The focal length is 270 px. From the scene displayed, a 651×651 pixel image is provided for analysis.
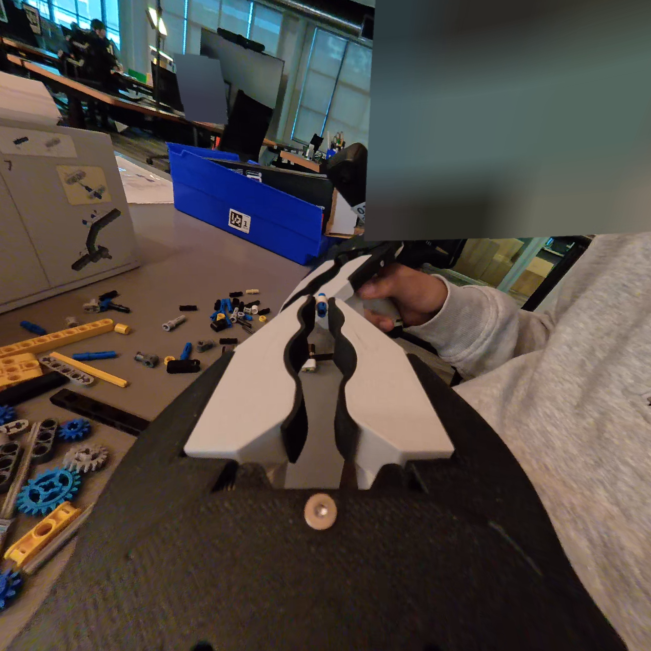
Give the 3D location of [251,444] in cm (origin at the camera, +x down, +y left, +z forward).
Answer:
(2.9, 1.8, 6.5)

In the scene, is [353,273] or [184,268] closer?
[353,273]

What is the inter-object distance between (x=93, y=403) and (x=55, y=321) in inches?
3.93

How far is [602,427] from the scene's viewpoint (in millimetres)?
169

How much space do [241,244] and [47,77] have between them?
2.421 m

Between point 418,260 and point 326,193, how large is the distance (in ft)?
5.965

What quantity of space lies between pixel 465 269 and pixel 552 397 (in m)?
4.488

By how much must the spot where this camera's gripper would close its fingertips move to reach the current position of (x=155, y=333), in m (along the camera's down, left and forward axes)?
(0.022, 0.150, 0.087)

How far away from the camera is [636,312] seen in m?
0.193

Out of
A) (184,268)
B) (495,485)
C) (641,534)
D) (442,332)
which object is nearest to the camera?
(495,485)

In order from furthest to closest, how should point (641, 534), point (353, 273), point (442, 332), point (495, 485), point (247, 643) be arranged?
point (442, 332) → point (353, 273) → point (641, 534) → point (495, 485) → point (247, 643)

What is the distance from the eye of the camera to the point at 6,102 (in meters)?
0.189

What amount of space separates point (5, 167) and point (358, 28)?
6562 millimetres

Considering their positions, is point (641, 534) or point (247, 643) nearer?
point (247, 643)

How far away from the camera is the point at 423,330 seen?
31.1 centimetres

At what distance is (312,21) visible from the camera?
4.949m

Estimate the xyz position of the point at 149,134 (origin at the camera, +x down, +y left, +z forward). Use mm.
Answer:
(-3179, 2926, 4537)

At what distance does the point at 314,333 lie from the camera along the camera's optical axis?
32.0 centimetres

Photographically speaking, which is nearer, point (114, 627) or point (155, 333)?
point (114, 627)

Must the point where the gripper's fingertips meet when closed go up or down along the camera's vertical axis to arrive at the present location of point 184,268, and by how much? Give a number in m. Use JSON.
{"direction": "up", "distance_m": 0.058}

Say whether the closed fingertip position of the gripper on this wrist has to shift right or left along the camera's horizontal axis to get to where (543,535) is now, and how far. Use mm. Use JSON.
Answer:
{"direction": "right", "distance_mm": 40}

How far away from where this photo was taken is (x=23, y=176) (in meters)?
0.201

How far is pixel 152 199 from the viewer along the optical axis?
0.499 meters

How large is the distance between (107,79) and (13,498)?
8.874 feet

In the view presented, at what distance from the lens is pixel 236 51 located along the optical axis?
4794 millimetres

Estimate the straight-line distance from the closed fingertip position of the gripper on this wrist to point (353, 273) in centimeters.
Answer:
9.2

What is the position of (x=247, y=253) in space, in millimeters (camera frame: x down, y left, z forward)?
(-119, 128, 450)
